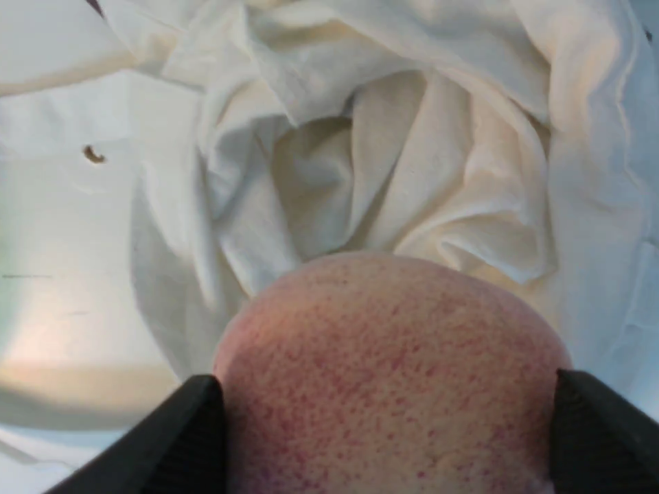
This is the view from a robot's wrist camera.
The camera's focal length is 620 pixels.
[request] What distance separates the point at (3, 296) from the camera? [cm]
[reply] 28
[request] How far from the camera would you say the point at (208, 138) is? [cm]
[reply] 22
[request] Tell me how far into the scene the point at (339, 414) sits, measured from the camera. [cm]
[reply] 11
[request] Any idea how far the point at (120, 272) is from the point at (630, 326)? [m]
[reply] 0.21
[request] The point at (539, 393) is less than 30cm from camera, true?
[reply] yes
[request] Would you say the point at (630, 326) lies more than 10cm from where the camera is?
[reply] yes
